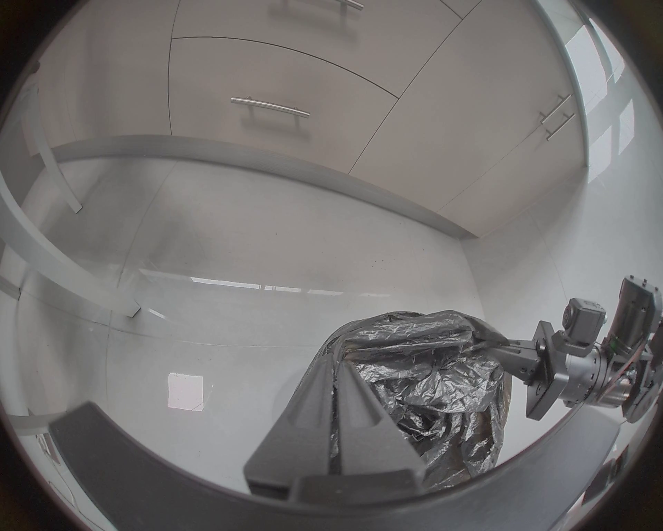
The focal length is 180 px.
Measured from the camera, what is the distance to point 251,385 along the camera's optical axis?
0.260 m

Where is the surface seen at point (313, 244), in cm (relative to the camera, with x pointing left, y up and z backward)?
(4.4, 5.2, -44.1)

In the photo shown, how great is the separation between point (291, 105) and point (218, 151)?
25.4 centimetres

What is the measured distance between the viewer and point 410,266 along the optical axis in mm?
569

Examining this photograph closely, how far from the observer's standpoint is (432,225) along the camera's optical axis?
74.6 cm

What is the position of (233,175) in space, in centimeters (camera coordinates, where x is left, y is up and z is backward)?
(27.2, 24.9, -42.5)

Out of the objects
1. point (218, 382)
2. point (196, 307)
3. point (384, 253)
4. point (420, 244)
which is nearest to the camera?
point (218, 382)

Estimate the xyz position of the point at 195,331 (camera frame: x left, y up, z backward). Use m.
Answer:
(0.241, -0.116, -0.258)

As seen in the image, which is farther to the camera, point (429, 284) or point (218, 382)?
point (429, 284)

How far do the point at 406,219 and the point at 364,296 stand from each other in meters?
0.426

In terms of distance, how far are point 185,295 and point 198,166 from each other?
0.368m

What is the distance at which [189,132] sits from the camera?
27.4cm

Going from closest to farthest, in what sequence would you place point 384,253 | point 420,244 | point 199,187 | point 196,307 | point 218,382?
point 218,382 → point 196,307 → point 199,187 → point 384,253 → point 420,244

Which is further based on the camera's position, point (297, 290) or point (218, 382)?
point (297, 290)

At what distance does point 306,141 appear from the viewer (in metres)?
0.352

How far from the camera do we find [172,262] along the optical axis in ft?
0.924

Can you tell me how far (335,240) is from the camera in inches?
18.77

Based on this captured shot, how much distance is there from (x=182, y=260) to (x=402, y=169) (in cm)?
56.5

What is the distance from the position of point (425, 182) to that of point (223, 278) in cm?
58.2

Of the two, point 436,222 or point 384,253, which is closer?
point 384,253

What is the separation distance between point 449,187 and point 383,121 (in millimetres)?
318

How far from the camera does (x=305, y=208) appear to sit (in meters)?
0.481

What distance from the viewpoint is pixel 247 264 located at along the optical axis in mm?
350
